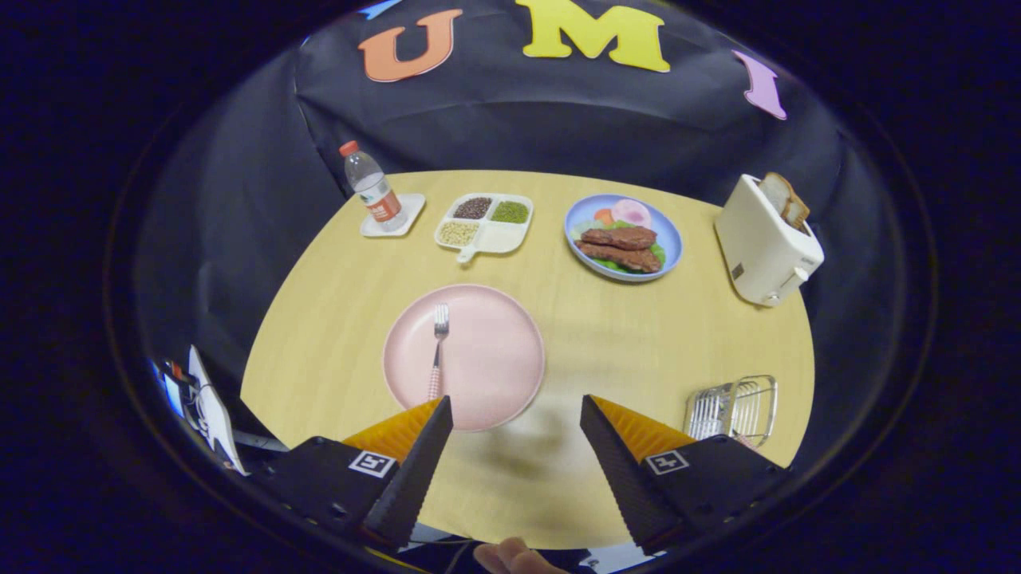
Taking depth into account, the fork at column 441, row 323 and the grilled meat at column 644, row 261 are 30 centimeters apart.
